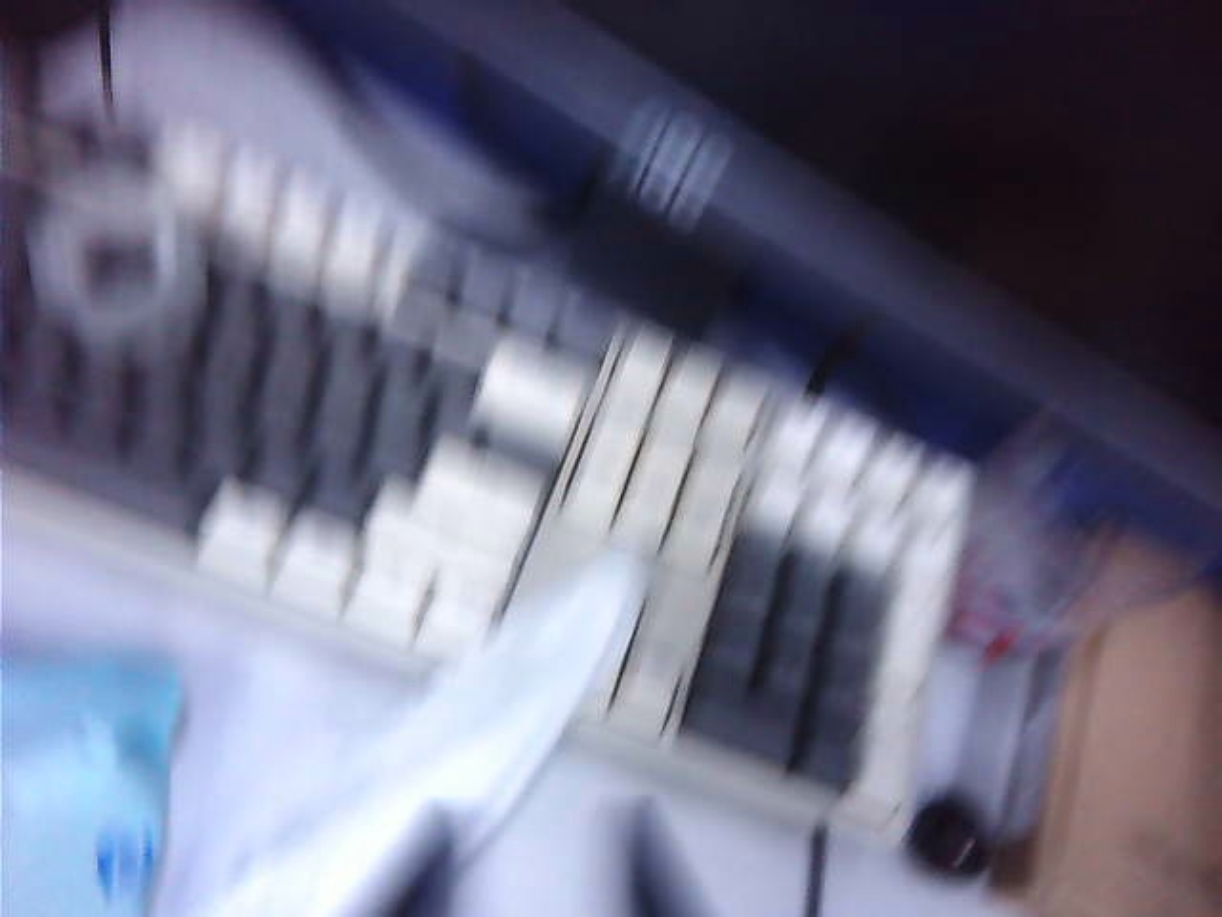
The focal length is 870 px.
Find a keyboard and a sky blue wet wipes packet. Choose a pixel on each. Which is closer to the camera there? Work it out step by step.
Keyboard: pixel (392, 421), depth: about 29.0 cm
Sky blue wet wipes packet: pixel (90, 725), depth: about 22.2 cm
Comparison: 22.2 < 29.0
Closer: sky blue wet wipes packet
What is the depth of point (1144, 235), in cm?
16.2
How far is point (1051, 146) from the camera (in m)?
0.16
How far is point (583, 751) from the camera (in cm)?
30.2
